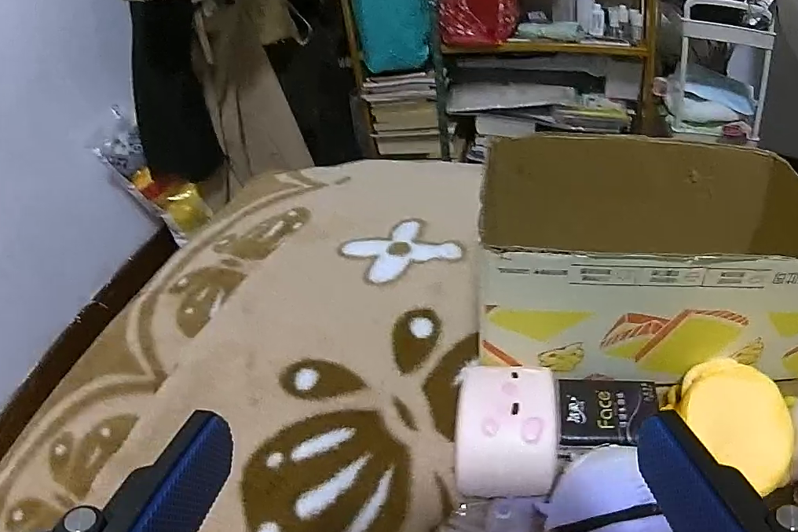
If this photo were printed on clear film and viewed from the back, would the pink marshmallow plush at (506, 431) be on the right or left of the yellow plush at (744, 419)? right
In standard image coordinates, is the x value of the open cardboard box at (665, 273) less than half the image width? no
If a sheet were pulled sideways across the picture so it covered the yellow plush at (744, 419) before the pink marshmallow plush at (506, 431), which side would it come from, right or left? right
